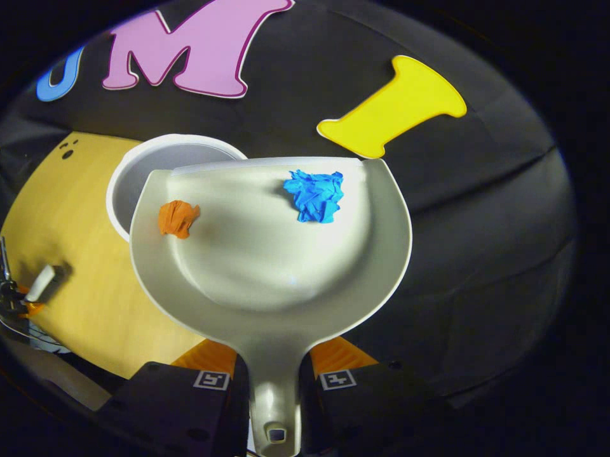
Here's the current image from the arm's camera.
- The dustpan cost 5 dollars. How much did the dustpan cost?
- The dustpan cost 5 dollars.
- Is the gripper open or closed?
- The gripper is closed around a pale handle.
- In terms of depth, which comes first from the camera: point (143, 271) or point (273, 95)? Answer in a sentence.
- Between point (273, 95) and point (143, 271), the nearer to the camera turns out to be point (143, 271).
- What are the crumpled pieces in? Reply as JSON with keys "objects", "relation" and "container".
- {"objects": ["blue crumpled piece", "orange crumpled piece"], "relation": "in", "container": "pale dustpan"}
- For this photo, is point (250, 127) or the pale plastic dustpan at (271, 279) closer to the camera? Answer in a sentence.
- Between point (250, 127) and the pale plastic dustpan at (271, 279), the one that comes first in depth is the pale plastic dustpan at (271, 279).
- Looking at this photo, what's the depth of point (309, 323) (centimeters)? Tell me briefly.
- The depth at point (309, 323) is 12.1 cm.
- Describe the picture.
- A gripper holds a pale dustpan carrying a blue and an orange crumpled piece, above a wooden surface with a round white container, with colourful letters on black fabric behind.
